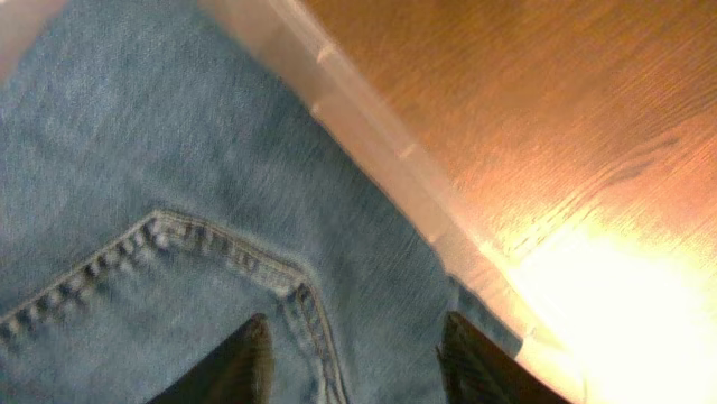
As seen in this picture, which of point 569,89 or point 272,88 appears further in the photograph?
point 569,89

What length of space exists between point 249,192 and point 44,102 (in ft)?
0.474

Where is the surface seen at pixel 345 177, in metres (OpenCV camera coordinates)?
(-0.010, -0.019, 0.273)

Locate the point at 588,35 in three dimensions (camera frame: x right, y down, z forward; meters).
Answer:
(0.204, -0.149, 0.320)

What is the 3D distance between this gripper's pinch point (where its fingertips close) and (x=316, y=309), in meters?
0.174

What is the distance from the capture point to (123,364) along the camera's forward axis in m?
0.240

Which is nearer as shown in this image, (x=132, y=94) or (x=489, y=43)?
(x=132, y=94)

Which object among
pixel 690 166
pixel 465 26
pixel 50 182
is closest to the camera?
pixel 50 182

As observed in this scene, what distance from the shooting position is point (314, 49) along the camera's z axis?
27.6cm

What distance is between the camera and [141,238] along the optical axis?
246mm

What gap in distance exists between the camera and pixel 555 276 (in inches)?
11.83

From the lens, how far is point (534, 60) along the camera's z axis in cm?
30.9

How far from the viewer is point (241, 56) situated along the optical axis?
0.872 feet

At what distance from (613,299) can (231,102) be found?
35.0cm

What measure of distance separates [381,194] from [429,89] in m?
0.094

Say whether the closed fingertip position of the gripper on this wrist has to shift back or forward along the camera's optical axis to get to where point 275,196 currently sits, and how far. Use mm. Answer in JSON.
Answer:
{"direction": "forward", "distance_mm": 165}

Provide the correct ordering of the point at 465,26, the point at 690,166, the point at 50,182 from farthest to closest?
the point at 690,166 → the point at 465,26 → the point at 50,182

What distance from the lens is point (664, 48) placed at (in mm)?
333

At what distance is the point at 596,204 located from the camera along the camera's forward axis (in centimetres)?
31.1

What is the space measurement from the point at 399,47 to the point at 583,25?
17.3 cm

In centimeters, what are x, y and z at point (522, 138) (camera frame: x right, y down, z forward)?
(13.6, -5.4, 30.2)

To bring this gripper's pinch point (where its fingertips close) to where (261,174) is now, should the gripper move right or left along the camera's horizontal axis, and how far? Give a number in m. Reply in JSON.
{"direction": "left", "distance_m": 0.069}

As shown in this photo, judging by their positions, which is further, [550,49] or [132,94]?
[550,49]

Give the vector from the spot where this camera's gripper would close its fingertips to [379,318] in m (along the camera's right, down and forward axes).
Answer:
(0.015, 0.049, 0.167)

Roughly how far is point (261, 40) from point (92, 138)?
135 mm

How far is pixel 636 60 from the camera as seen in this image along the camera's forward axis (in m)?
0.327

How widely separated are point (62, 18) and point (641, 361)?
516 millimetres
